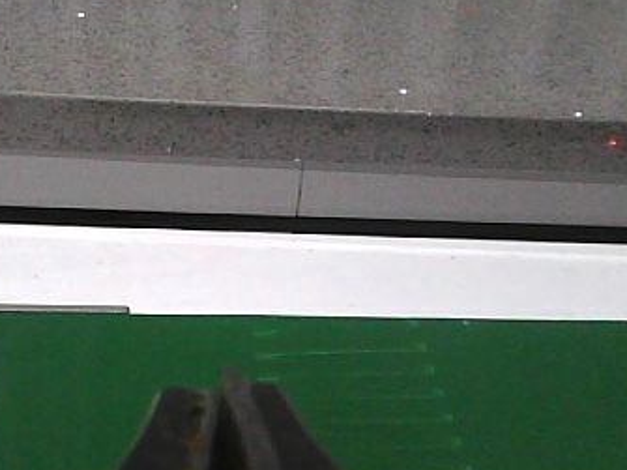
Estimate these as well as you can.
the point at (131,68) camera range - 61.5cm.
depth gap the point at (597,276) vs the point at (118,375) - 23.3cm.
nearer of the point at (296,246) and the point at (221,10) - The point at (296,246).
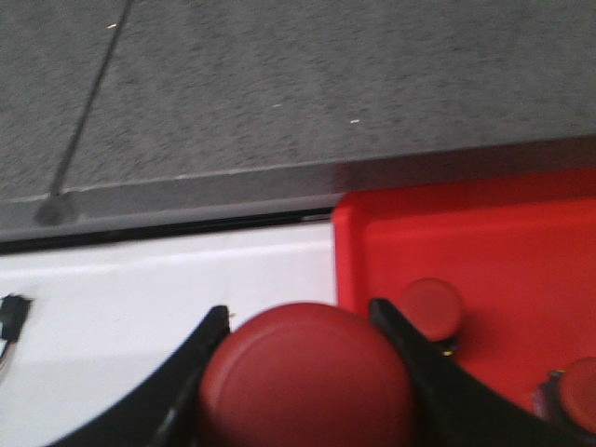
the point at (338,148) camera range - 32.9cm.
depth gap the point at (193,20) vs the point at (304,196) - 8.2cm.
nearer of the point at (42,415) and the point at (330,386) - The point at (330,386).
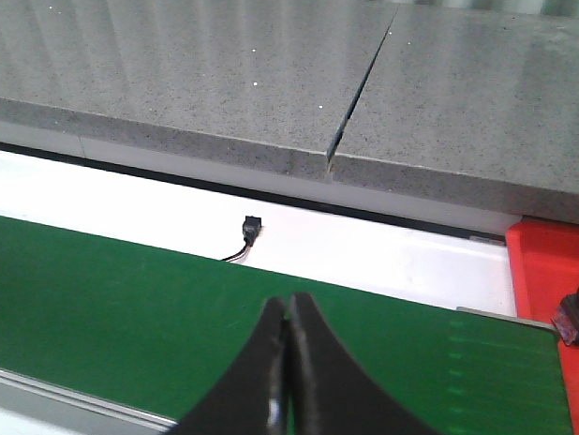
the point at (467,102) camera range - 62.3cm.
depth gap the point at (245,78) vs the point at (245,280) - 26.4cm.
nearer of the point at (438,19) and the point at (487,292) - The point at (487,292).
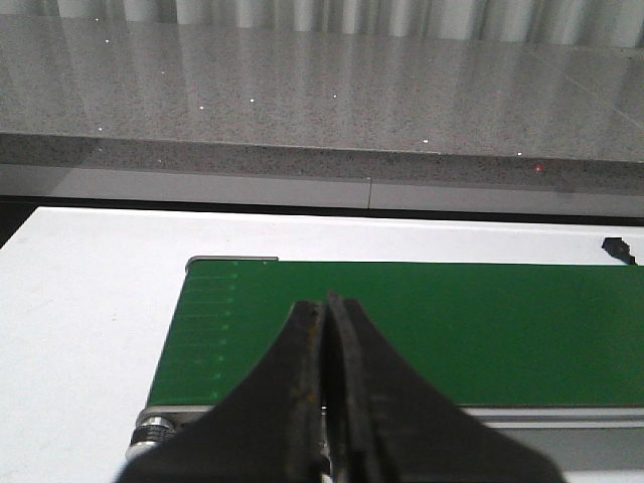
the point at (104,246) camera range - 56.1cm.
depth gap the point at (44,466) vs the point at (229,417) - 27.6cm.
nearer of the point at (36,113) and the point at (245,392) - The point at (245,392).
